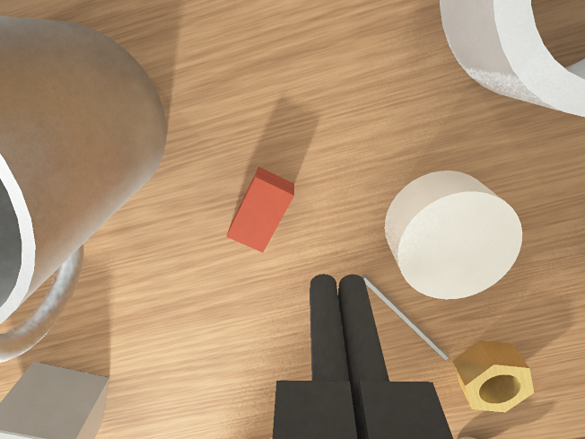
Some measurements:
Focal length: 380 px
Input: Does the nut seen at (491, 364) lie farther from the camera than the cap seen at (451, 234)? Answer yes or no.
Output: Yes.
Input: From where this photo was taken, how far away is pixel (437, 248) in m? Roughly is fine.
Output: Approximately 0.18 meters.
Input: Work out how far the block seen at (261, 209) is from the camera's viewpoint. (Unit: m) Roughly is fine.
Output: Approximately 0.18 meters.
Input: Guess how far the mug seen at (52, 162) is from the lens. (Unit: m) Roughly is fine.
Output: Approximately 0.10 meters.
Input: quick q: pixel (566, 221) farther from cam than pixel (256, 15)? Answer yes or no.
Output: Yes.
